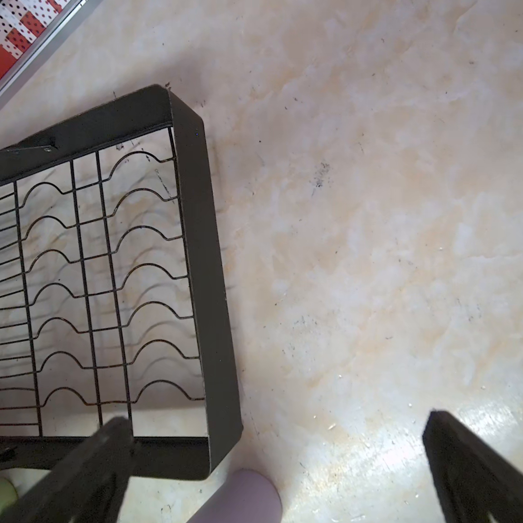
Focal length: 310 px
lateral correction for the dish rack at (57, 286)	Left.
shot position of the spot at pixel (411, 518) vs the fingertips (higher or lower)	Lower.
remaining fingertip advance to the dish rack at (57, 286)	23.7 cm.
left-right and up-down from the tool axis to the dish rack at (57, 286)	25.3 cm to the left and 8.5 cm down.
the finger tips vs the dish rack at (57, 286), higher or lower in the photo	Lower.
